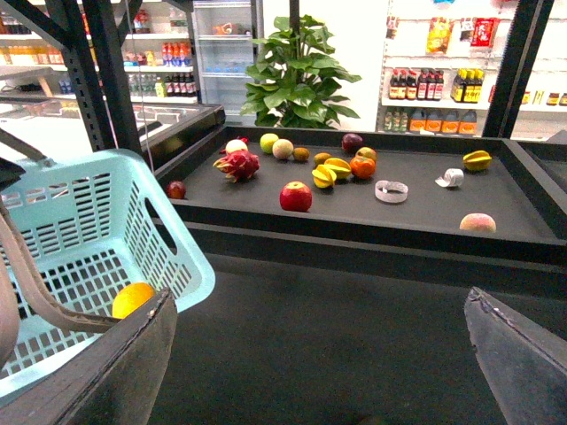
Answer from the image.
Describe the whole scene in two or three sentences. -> A store-like space has a dark display counter with assorted fruit spread across it and a pale teal basket at the left holding a yellow-orange item. Behind the counter are shelves of bottles and packaged goods, along with a leafy green plant. Parts of the gripper show at the edges of the view.
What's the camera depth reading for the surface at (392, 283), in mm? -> Its depth is about 747 mm.
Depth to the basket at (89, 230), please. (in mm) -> Close to 583 mm.
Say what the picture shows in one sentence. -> It shows a shop setting with fruit on a dark counter, a light teal basket on the left, and stocked shelves in the background.
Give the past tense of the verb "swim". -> Swam
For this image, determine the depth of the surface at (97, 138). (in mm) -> Its depth is about 833 mm.
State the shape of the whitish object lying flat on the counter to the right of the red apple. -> It is shaped like a ring.
